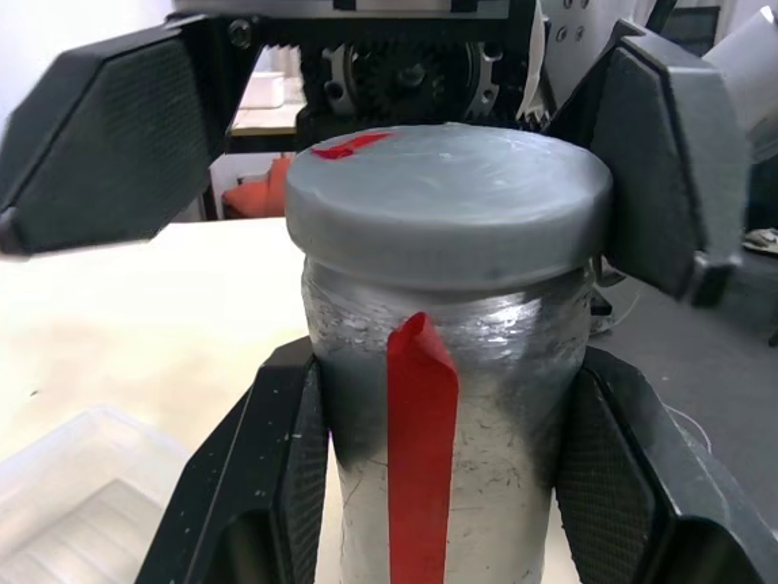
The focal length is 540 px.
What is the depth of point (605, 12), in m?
0.163
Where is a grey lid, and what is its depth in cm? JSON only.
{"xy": [450, 206], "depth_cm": 6.4}
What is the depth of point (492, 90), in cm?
13.0
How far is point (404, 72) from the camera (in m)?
0.127
